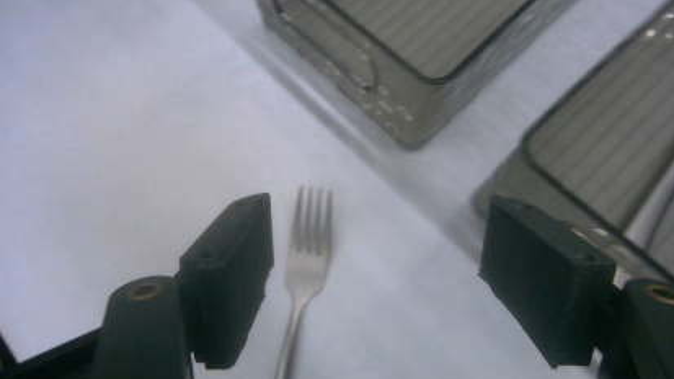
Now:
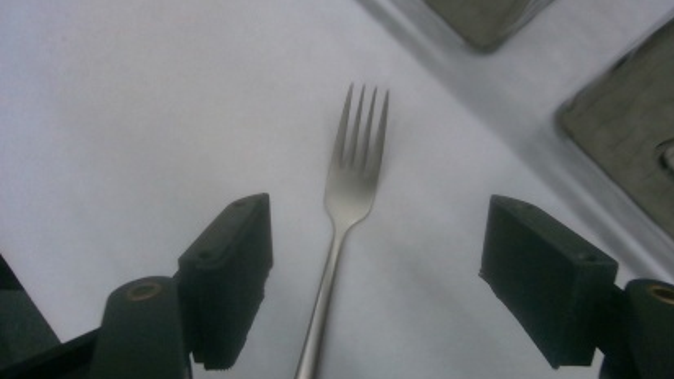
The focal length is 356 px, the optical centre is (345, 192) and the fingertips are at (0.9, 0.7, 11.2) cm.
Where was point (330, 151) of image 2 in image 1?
[289, 237]
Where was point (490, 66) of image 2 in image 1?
[418, 160]
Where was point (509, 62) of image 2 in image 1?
[434, 157]
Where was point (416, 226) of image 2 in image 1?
[363, 297]
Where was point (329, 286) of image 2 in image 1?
[290, 352]
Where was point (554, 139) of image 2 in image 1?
[472, 218]
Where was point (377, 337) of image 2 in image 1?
out of view
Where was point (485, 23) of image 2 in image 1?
[407, 131]
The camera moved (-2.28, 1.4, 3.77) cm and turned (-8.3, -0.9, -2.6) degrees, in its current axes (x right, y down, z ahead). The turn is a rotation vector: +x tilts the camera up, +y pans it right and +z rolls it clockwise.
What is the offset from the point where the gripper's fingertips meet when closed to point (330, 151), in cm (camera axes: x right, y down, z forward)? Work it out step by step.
In image 1: (289, 237)
Lens distortion: small
Corrected for the turn = (289, 237) rotated by (8.3, 0.9, 2.6) degrees = (294, 183)
Shift in x = 294 − 330 = -36 px
Pixels from centre = 294 − 345 = -51 px
Depth = (focal length × move right − pixels from centre × move ahead) / shift = (356 × (-2.28) − (-51) × 3.77) / (-36) = (-811.68 − (-192.27)) / (-36) = -619.41 / (-36) = 17.2 cm
Right of the camera = (x − centre x) × depth / focal length = (330 − 345) × 17.2 / 356 = -0.7 cm
Down from the camera = (y − centre y) × depth / focal length = (151 − 192) × 17.2 / 356 = -2.0 cm
Offset = (right, down, depth) − fingertips = (-0.7, -2.0, 17.2) − (0.9, 0.7, 11.2) = (-1.6, -2.7, 6.0) cm
Between the fingers? no
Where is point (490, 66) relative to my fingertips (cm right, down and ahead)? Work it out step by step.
In image 1: (418, 160)
Lens distortion: small
Corrected for the turn = (418, 160) rotated by (8.3, 0.9, 2.6) degrees = (428, 110)
Shift in x = 428 − 490 = -62 px
Pixels from centre = 428 − 345 = 83 px
Depth = (focal length × move right − pixels from centre × move ahead) / shift = (356 × (-2.28) − 83 × 3.77) / (-62) = (-811.68 − 312.91) / (-62) = -1124.59 / (-62) = 18.1 cm
Right of the camera = (x − centre x) × depth / focal length = (490 − 345) × 18.1 / 356 = 7.4 cm
Down from the camera = (y − centre y) × depth / focal length = (66 − 192) × 18.1 / 356 = -6.4 cm
Offset = (right, down, depth) − fingertips = (7.4, -6.4, 18.1) − (0.9, 0.7, 11.2) = (6.5, -7.1, 6.9) cm
Between the fingers? no
